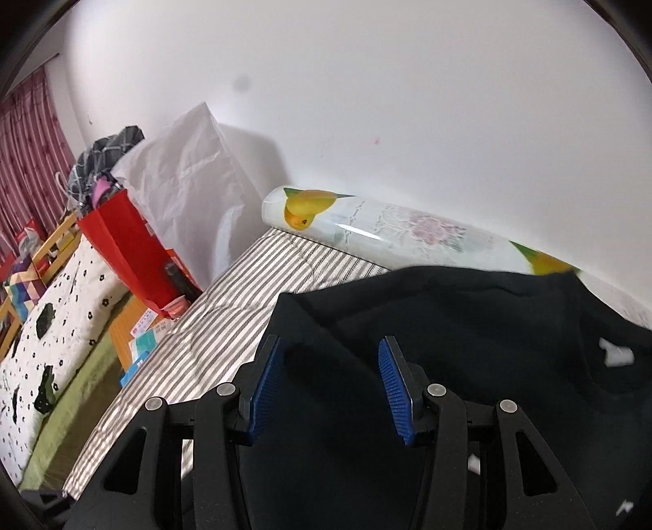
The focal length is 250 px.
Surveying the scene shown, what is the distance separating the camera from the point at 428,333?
0.167 meters

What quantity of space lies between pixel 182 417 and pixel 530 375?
20.0cm

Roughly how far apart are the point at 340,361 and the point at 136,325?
526 mm

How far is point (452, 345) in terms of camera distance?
15.8cm

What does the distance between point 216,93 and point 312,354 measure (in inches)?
11.05

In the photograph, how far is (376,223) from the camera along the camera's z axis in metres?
0.197

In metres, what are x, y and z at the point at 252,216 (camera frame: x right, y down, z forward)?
(-0.093, -0.072, 0.281)

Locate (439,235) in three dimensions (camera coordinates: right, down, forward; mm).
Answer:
(80, -32, 178)

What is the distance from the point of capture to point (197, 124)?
0.204 m

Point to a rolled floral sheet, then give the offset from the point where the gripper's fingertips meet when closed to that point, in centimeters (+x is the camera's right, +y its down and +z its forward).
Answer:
[386, 232], offset (4.1, -7.2, 6.2)

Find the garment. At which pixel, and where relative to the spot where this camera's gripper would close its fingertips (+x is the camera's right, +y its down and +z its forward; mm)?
[448,326], offset (82, -2, 36)

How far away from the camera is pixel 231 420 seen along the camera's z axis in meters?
0.066

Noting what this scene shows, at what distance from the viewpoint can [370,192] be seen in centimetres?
20.1

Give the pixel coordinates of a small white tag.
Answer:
(615, 352)

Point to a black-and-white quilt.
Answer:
(53, 309)

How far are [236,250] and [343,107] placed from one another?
20.0 cm

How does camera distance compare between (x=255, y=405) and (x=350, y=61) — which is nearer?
(x=255, y=405)

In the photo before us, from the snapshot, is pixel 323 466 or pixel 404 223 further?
pixel 404 223

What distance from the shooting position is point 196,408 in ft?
0.211

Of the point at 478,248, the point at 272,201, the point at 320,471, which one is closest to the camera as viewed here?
the point at 320,471

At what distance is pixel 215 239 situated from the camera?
0.273m
